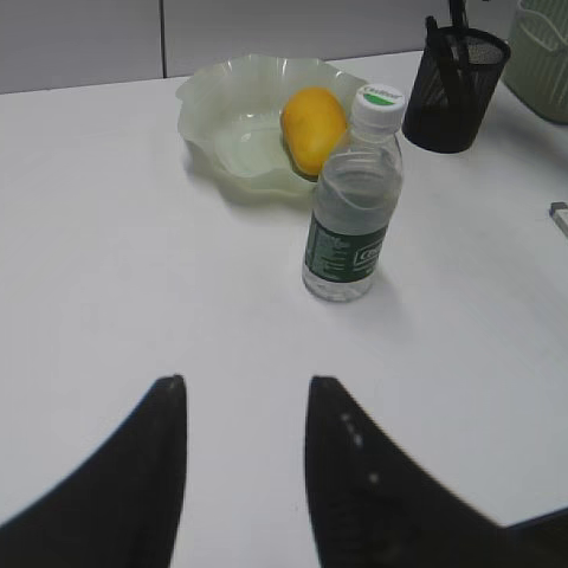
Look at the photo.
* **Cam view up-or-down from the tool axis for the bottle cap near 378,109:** up
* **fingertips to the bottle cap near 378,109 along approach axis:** 26.4 centimeters
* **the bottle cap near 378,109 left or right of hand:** right
